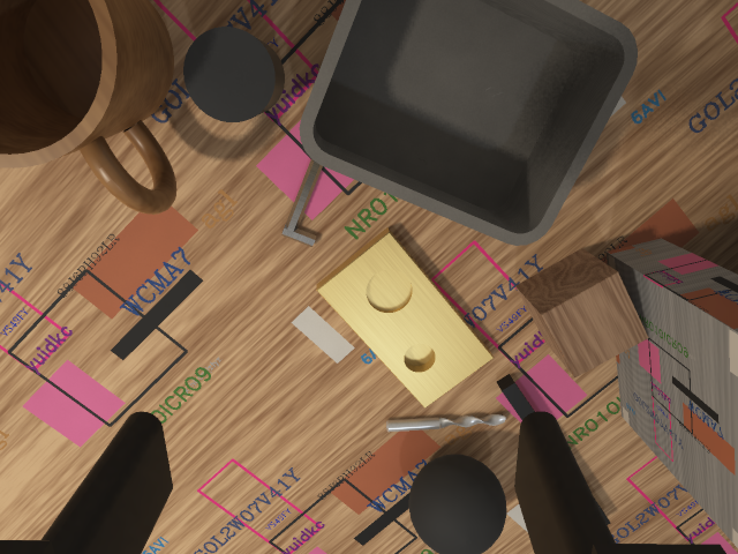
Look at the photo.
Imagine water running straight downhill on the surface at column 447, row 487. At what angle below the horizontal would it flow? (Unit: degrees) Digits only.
63

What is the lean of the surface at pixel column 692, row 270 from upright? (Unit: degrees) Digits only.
0

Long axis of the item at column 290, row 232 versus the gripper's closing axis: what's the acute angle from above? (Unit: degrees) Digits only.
66

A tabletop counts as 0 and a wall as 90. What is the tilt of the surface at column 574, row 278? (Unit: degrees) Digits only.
90

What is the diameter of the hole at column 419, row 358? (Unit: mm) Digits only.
18

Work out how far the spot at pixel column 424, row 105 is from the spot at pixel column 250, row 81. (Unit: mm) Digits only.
93

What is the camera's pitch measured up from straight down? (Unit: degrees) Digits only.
19

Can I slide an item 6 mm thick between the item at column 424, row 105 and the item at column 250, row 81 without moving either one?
yes

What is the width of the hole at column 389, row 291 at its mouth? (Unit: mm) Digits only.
25

